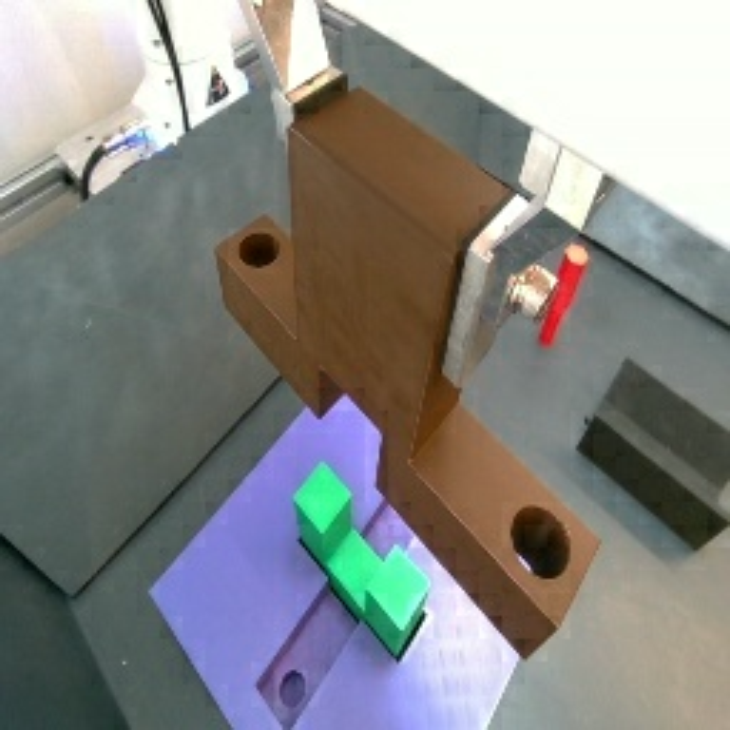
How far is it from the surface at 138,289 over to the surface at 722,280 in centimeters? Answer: 64.1
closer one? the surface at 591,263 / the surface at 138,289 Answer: surface at 138,289
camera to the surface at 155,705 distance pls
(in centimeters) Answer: 34.9
